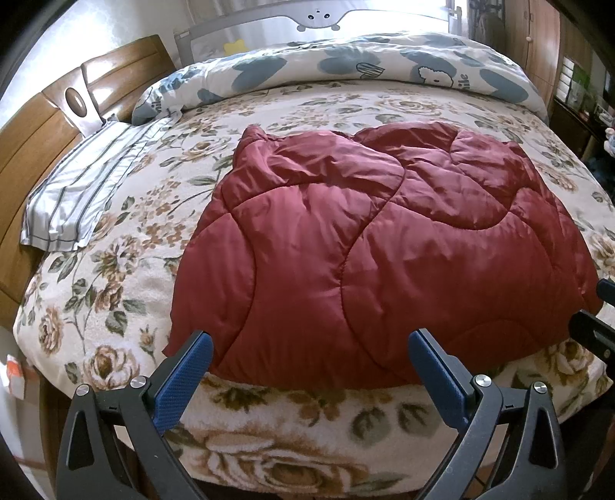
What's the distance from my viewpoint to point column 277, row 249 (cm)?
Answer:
17.6 cm
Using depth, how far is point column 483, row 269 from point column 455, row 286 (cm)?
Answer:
2.9 cm
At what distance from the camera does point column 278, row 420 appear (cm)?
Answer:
19.0 cm
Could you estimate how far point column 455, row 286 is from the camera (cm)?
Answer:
13.9 cm
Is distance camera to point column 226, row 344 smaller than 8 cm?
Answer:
nope
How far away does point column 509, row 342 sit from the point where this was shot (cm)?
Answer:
13.1 cm
